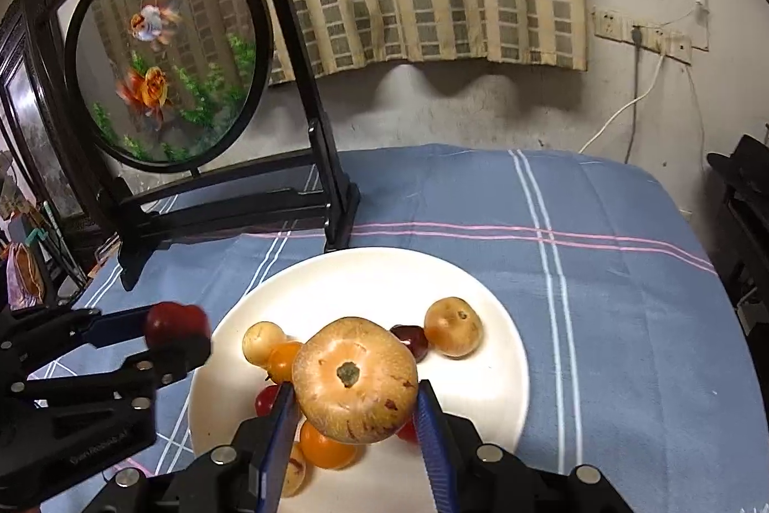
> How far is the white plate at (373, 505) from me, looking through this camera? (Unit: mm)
Roughly 191 millimetres from the viewpoint.
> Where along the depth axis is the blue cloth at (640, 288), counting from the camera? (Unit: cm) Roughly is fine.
The blue cloth at (640, 288) sits about 24 centimetres away.
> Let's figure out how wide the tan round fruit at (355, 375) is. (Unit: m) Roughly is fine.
Around 0.04 metres, I'd say.
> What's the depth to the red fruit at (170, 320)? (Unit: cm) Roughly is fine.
That's 16 centimetres.
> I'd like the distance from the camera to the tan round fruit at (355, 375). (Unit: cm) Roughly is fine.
That's 11 centimetres.
